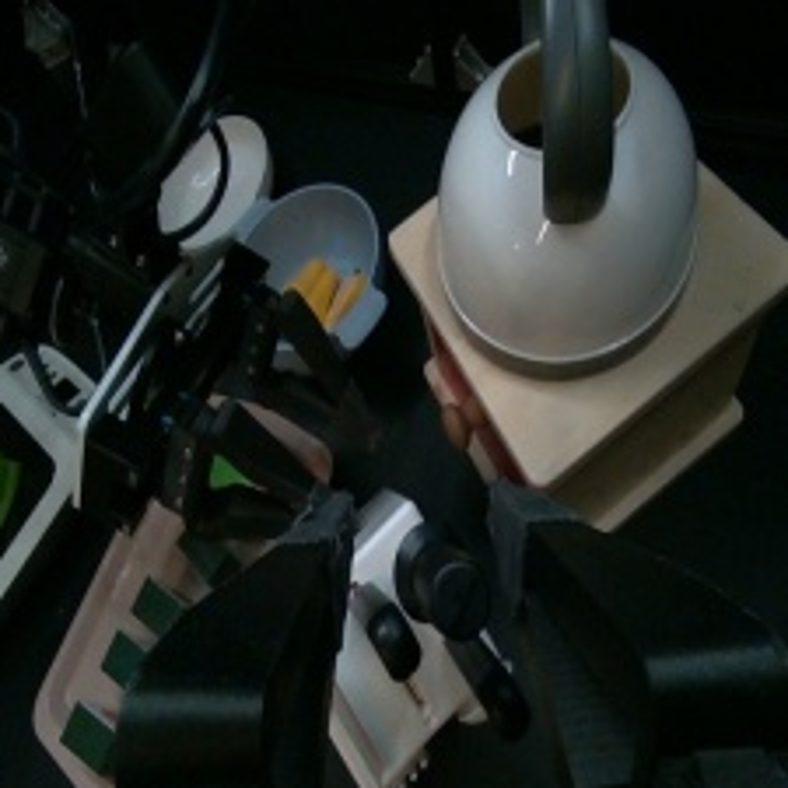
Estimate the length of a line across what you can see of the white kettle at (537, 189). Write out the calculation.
True size: about 10.9 cm
Edge pixels: (439, 189), (695, 189)
Size in the image = 695 - 439 = 256 px
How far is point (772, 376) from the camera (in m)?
0.343
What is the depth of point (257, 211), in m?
0.447
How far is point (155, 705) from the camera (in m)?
0.073
